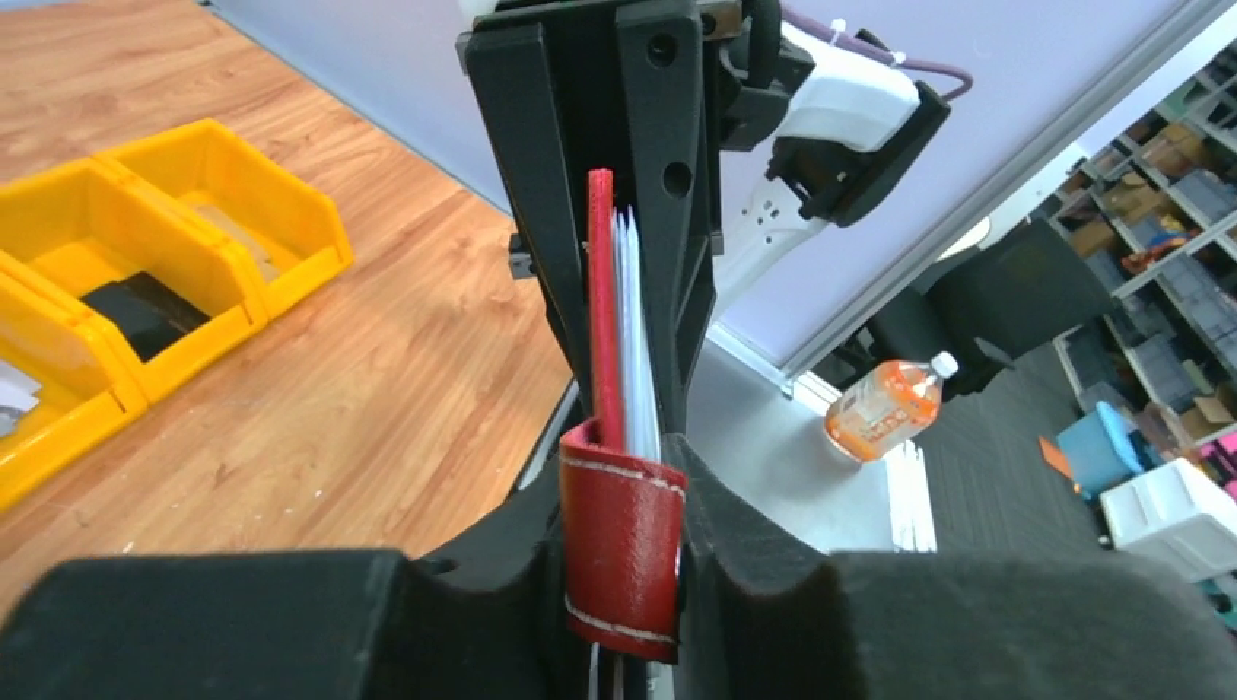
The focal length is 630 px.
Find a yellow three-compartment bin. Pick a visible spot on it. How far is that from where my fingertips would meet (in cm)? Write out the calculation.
Where the fingertips would meet: at (626, 435), depth ≈ 14.9 cm
Yellow three-compartment bin: at (178, 207), depth ≈ 51.7 cm
Ahead = object depth - fingertip depth = 51.7 - 14.9 = 36.8 cm
Right of the fingertips ≈ -37.4 cm
Down from the fingertips ≈ -14.2 cm
Straight-line distance = √(ahead² + right² + down²) = √(36.8² + (-37.4)² + (-14.2)²) = 54.4 cm
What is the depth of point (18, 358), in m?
0.454
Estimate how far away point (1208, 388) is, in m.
3.590
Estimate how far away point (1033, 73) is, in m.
0.685
